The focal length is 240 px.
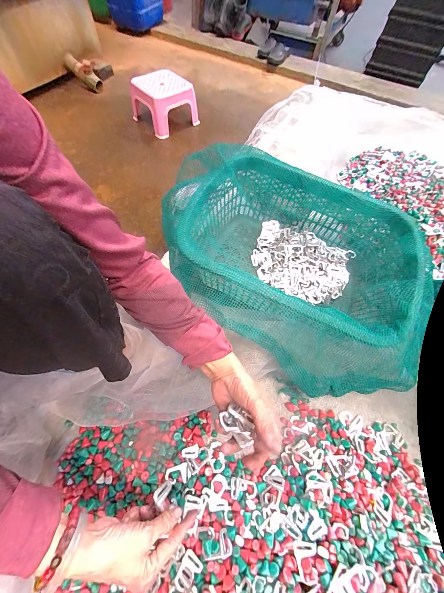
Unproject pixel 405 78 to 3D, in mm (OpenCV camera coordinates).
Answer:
(998, -1178, 1291)

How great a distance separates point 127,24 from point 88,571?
102.61 inches

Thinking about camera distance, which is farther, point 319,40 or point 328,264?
point 319,40

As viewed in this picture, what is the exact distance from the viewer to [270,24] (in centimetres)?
150.5

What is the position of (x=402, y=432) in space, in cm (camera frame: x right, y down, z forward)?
(34.5, 25.9, 45.5)

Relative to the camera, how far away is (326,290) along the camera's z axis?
21.87 inches

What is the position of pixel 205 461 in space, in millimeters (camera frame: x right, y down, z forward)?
(-29, 288, 415)

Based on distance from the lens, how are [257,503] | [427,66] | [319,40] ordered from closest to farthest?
1. [257,503]
2. [427,66]
3. [319,40]

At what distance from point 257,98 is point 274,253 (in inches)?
44.11

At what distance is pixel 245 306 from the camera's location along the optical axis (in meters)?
0.401

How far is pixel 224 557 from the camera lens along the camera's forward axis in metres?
0.340

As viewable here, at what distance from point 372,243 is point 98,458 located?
70.7 cm

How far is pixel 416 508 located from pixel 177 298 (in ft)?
1.687

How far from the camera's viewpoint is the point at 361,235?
568 mm

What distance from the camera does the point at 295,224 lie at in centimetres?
61.7

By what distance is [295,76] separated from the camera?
128.0cm

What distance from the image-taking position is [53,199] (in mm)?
174

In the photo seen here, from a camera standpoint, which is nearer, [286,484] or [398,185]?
[286,484]

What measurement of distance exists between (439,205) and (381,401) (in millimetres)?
566

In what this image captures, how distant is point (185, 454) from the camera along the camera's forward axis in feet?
1.356

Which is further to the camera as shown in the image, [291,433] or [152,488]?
[291,433]

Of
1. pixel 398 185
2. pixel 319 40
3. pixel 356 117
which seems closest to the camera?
pixel 398 185

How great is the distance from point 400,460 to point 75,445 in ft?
1.919
